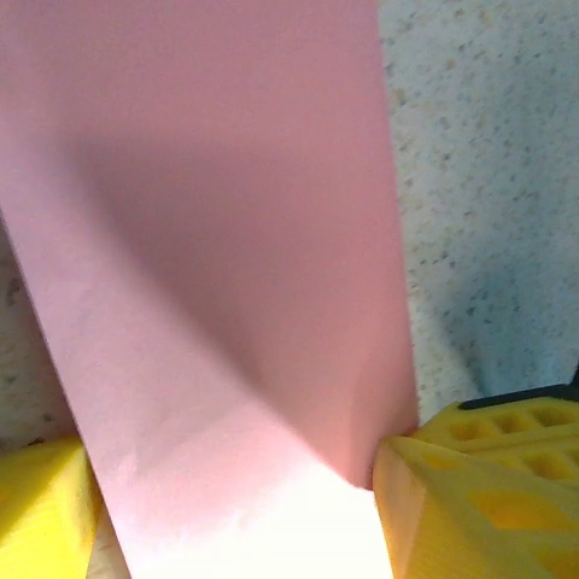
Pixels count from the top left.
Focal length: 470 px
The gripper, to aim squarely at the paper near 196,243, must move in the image up.
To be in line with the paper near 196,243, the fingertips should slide 0.009 m to the left.
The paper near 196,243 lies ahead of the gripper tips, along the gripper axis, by 0.026 m.
